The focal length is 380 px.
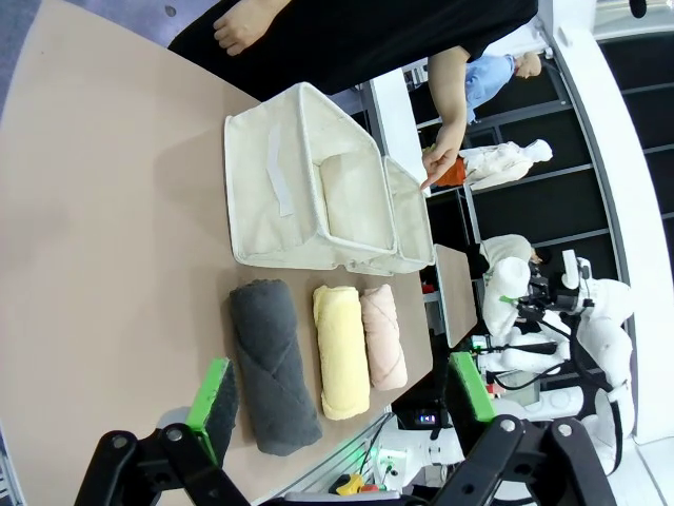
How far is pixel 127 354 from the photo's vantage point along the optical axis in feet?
1.044

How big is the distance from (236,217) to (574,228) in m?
4.489

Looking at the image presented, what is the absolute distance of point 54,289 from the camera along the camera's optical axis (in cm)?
26.2

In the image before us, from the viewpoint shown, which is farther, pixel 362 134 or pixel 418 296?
pixel 418 296

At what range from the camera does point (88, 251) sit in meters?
0.301

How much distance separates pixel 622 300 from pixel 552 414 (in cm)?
332.3

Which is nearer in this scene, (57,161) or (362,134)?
(57,161)

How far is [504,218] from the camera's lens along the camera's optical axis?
14.135 feet

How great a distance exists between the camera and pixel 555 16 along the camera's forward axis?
3.355 m

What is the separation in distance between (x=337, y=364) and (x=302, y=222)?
247mm

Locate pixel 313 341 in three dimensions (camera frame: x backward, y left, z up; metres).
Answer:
(-0.608, 0.037, -0.132)

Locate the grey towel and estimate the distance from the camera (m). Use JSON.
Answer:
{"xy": [274, 364], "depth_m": 0.419}

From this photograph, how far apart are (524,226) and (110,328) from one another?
4.623m

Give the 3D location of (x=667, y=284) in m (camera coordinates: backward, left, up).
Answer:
(-3.025, -3.598, -0.273)

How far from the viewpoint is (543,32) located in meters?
3.666

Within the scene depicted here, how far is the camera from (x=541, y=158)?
3241mm

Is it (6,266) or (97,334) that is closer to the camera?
(6,266)

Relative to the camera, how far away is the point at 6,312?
218 millimetres
